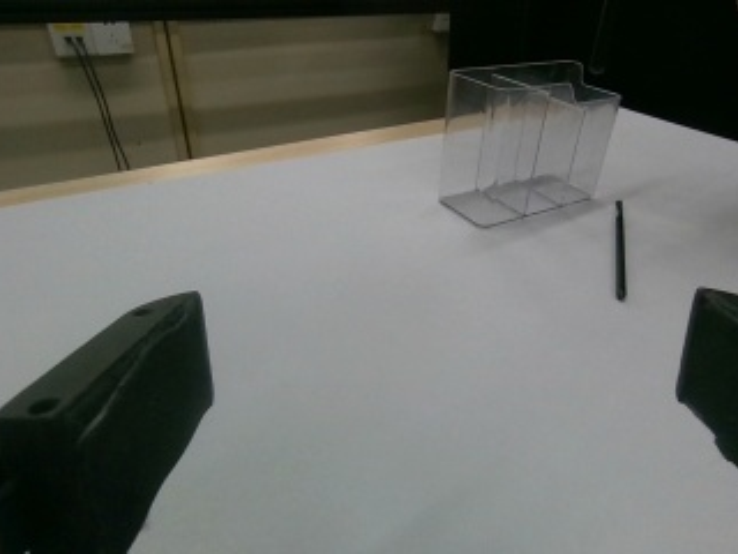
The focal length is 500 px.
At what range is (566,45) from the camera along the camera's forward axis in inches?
44.38

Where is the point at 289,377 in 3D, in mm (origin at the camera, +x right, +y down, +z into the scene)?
(-37, 48, 241)

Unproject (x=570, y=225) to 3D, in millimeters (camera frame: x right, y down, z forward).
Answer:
(155, -40, 376)

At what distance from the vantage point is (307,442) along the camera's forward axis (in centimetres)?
21.0

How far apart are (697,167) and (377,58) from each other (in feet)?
4.47

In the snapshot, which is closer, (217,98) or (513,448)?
(513,448)

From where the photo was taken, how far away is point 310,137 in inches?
65.77

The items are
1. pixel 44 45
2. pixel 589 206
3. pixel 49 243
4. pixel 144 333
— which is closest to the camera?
pixel 144 333

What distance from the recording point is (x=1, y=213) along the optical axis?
37.0cm

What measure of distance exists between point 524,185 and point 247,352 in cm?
23.1

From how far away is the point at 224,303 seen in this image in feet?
0.94

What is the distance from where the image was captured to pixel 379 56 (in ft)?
5.45

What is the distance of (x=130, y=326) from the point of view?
7.8cm

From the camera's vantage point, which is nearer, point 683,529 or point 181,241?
point 683,529

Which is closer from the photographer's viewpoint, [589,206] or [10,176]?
[589,206]

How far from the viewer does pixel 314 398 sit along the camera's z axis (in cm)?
23.0

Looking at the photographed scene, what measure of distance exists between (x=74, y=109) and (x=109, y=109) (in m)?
0.08

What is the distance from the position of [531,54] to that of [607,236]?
103.6cm

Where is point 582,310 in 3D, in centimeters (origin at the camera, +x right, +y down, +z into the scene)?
(12.5, 2.0, 28.6)

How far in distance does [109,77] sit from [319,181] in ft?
3.74

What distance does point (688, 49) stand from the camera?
0.89 meters

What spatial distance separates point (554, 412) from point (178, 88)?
1.45 m

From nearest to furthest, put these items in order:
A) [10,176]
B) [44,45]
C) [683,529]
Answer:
[683,529]
[44,45]
[10,176]
